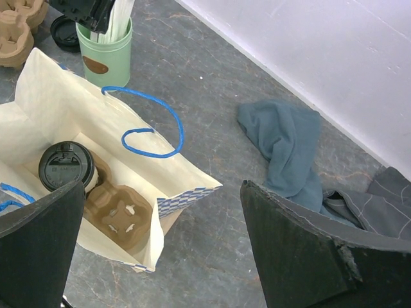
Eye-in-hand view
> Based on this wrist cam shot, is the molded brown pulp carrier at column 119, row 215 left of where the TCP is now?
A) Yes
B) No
A
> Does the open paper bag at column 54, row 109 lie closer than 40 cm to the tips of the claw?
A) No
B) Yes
B
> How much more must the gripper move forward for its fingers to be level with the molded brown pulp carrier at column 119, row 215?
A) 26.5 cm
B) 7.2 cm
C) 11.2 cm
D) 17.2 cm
D
